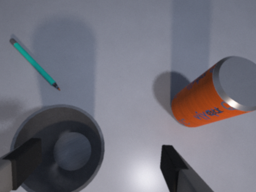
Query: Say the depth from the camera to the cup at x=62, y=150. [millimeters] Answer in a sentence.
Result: The depth of the cup at x=62, y=150 is 252 mm.
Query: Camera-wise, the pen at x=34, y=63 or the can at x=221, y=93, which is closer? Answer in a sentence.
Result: Between the pen at x=34, y=63 and the can at x=221, y=93, the one that comes first in depth is the can.
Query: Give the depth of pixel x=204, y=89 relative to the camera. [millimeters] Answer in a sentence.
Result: Pixel x=204, y=89 is at a depth of 212 mm.
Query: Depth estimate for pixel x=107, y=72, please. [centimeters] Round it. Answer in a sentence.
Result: From the viewpoint of this photo, pixel x=107, y=72 is 31 cm away.
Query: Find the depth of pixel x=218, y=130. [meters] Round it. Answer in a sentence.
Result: The distance from the camera to pixel x=218, y=130 is 0.31 m.
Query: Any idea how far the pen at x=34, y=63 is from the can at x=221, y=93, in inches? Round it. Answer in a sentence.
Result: The straight-line distance between the pen at x=34, y=63 and the can at x=221, y=93 is 11 in.
